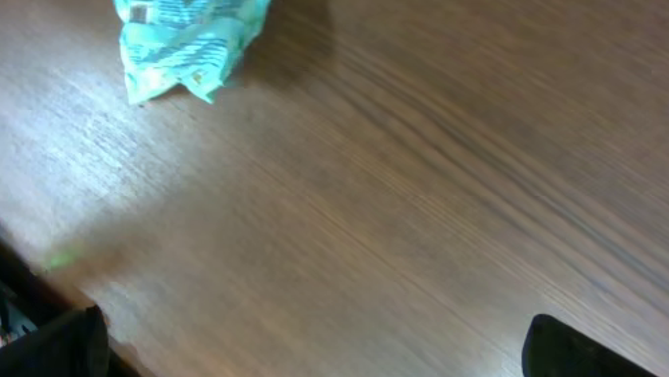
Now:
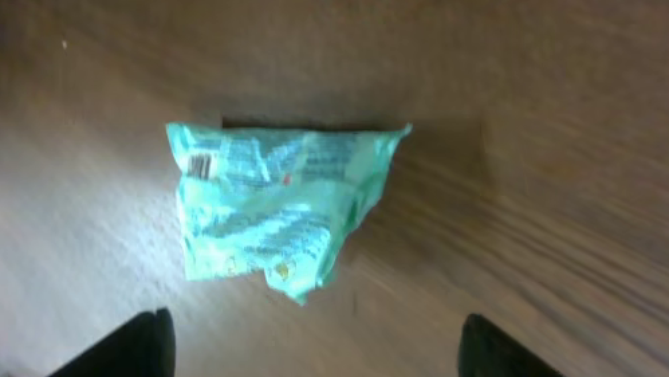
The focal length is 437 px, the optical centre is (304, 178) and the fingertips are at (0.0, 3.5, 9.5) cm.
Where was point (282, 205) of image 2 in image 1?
[196, 36]
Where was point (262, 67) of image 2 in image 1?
out of view
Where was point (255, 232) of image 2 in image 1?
[179, 54]
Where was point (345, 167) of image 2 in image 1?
[238, 10]
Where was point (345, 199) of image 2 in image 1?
[237, 29]
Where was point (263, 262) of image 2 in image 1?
[184, 71]
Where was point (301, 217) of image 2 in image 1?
[209, 41]
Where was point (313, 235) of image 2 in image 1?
[216, 51]
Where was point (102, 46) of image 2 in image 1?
out of view
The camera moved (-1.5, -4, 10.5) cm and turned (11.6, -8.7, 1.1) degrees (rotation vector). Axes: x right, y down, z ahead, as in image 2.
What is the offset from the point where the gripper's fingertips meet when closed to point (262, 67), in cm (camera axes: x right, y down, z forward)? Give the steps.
Match in image 1: out of view, so can't triangulate
Estimated depth ≈ 21.9 cm
Right of the camera = (x − centre x) × depth ÷ focal length = (262 − 304) × 21.9 ÷ 437 = -2.1 cm
Down from the camera = (y − centre y) × depth ÷ focal length = (67 − 178) × 21.9 ÷ 437 = -5.6 cm
Offset = (right, down, depth) − fingertips = (-2.1, -5.6, 21.9) − (0.0, 3.5, 9.5) = (-2.1, -9.1, 12.4) cm
Between the fingers? no
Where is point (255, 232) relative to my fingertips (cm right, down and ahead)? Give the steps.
Match in image 1: (179, 54)
Lens distortion: small
Corrected for the turn = (179, 54) rotated by (-11.6, 8.7, -1.1) degrees = (250, 150)
Parallax in y = 150 − 232 = -82 px
Pixels from centre = 150 − 178 = -28 px
Depth = (focal length × move down − pixels from centre × move ahead) ÷ parallax = (437 × (-4) − (-28) × 10.5) ÷ (-82) = (-1748 − (-294)) ÷ (-82) = -1454 ÷ (-82) = 17.7 cm
Right of the camera = (x − centre x) × depth ÷ focal length = (255 − 304) × 17.7 ÷ 437 = -2.0 cm
Down from the camera = (y − centre y) × depth ÷ focal length = (232 − 178) × 17.7 ÷ 437 = 2.2 cm
Offset = (right, down, depth) − fingertips = (-2.0, 2.2, 17.7) − (0.0, 3.5, 9.5) = (-2.0, -1.3, 8.2) cm
Between the fingers? no
